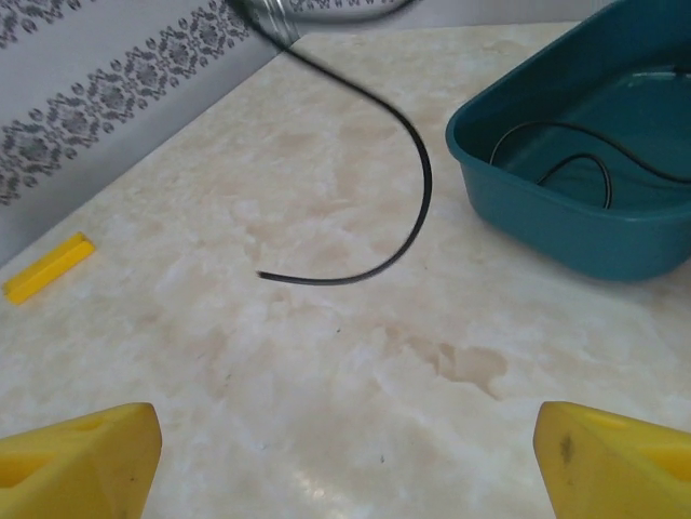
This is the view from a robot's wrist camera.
Prompt: Of point (56, 150) and point (236, 189), which is a longer way from the camera?
Response: Point (56, 150)

Prompt: Point (129, 122) — depth? Roughly is fine. Don't use digits.
Response: Fifty-nine centimetres

Prompt: Is distance camera to point (91, 145) smaller than 40 centimetres? Write 1 for yes and 0 for no.
Response: 0

Prompt: What's the distance to point (29, 391) from the camera position? Roughly is fine. Don't use digits.
Response: Thirty-three centimetres

Prompt: Along the viewing direction, how far away is point (405, 414)? Roughly is fine. Don't use digits.
Response: Twenty-three centimetres

